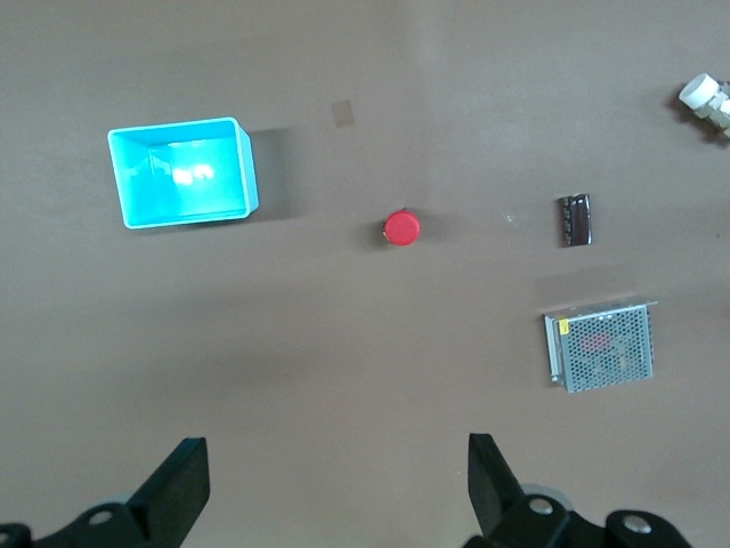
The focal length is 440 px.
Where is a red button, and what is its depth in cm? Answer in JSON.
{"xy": [402, 228], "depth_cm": 49.1}
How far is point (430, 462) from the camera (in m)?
0.624
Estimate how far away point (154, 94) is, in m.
0.536
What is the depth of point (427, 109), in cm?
53.8
